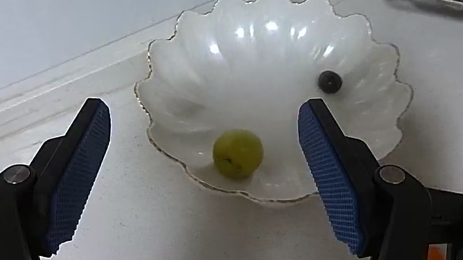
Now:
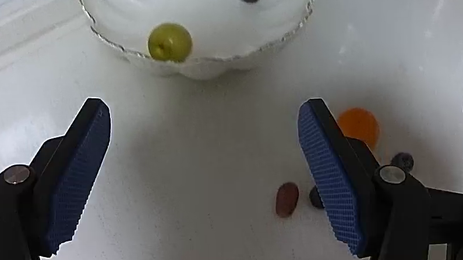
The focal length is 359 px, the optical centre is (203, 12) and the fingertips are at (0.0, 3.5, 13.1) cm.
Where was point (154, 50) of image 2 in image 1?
[221, 163]
